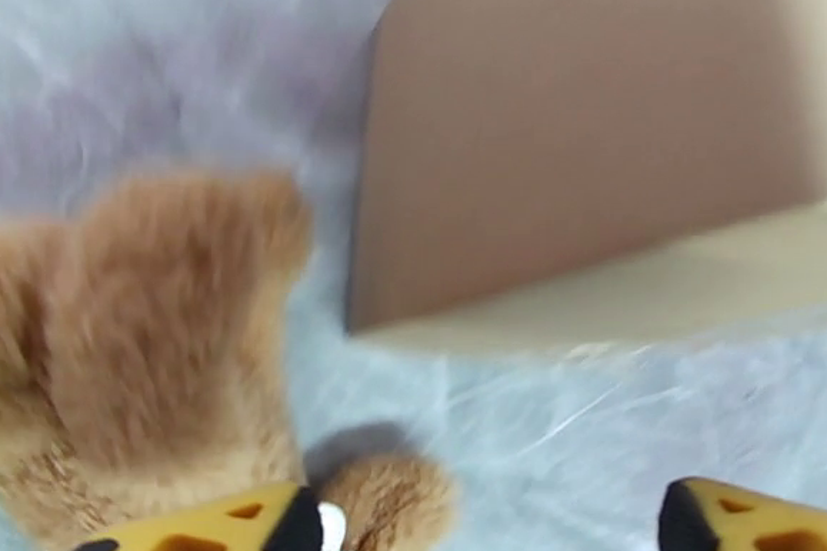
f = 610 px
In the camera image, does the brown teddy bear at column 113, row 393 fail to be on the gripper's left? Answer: No
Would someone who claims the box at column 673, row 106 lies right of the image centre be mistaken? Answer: No
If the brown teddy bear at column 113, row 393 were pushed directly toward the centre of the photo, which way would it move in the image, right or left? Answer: Right
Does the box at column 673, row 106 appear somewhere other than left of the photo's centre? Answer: Yes
